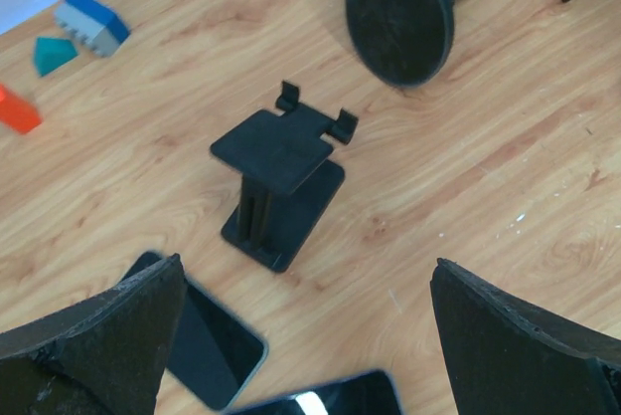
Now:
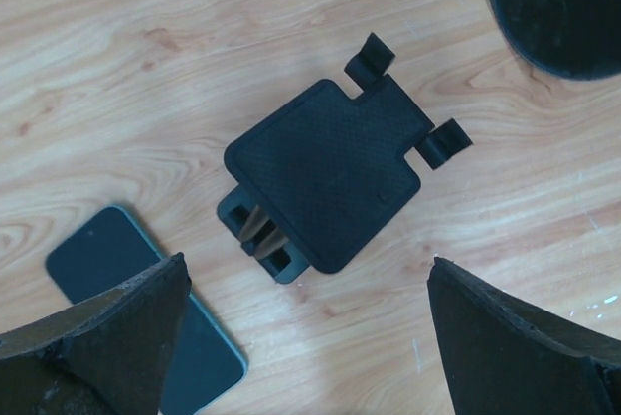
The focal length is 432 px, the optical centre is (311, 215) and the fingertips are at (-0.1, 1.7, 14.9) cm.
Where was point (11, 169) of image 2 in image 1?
[74, 250]
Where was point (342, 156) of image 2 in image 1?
[279, 140]
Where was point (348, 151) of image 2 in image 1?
[282, 138]
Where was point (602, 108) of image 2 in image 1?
[458, 100]
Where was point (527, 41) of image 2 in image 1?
[391, 75]
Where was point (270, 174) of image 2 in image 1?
[237, 154]
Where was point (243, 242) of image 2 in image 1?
[241, 244]
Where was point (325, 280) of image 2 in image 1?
[310, 263]
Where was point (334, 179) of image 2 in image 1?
[277, 150]
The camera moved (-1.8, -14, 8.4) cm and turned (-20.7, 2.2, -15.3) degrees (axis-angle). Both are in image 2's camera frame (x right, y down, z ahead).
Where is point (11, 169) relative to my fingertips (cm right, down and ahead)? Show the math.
Same point in image 1: (74, 250)
Lens distortion: small
Corrected for the turn = (74, 250) rotated by (20.7, -2.2, 15.3) degrees = (56, 17)
Disparity in y = 17 - 169 = -152 px
Pixels from centre = 17 - 215 = -198 px
Depth = (focal length * move down - pixels from centre * move ahead) / disparity = (432 * (-14) - (-198) * 8.4) / (-152) = (-6048 - (-1663.2)) / (-152) = -4384.8 / (-152) = 28.8 cm
Right of the camera ≈ -20.3 cm
Down from the camera ≈ -3.1 cm
From the fingertips = (right, down, depth) - fingertips = (-20.3, -3.1, 28.8) - (-0.1, 1.7, 14.9) = (-20.2, -4.8, 13.9) cm
Between the fingers? no
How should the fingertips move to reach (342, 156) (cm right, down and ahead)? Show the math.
Same point in image 1: (279, 140)
Lens distortion: small
Corrected for the turn = (279, 140) rotated by (20.7, -2.2, 15.3) degrees = (303, -48)
Disparity in y = -48 - 156 = -204 px
Pixels from centre = -48 - 215 = -263 px
Depth = (focal length * move down - pixels from centre * move ahead) / disparity = (432 * (-14) - (-263) * 8.4) / (-204) = (-6048 - (-2209.2)) / (-204) = -3838.8 / (-204) = 18.8 cm
Right of the camera = (x - centre x) * depth / focal length = (342 - 311) * 18.8 / 432 = 1.3 cm
Down from the camera = (y - centre y) * depth / focal length = (156 - 215) * 18.8 / 432 = -2.6 cm
From the fingertips = (right, down, depth) - fingertips = (1.3, -2.6, 18.8) - (-0.1, 1.7, 14.9) = (1.4, -4.3, 3.9) cm
Between the fingers? no
